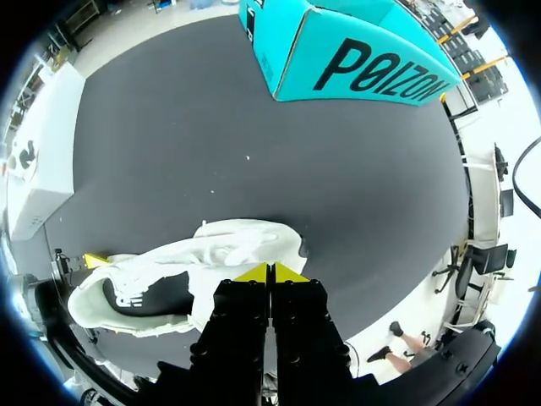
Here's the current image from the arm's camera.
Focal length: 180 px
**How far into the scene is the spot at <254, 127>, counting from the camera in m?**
0.220

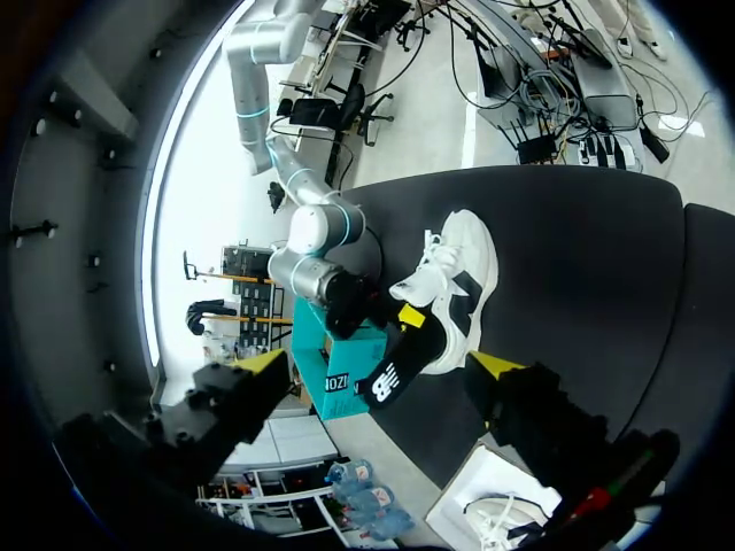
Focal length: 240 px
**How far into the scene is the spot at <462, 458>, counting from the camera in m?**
0.358

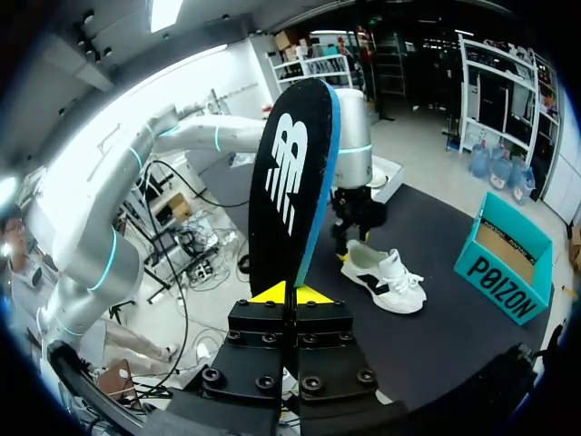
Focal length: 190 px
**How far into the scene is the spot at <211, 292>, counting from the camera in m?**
1.556

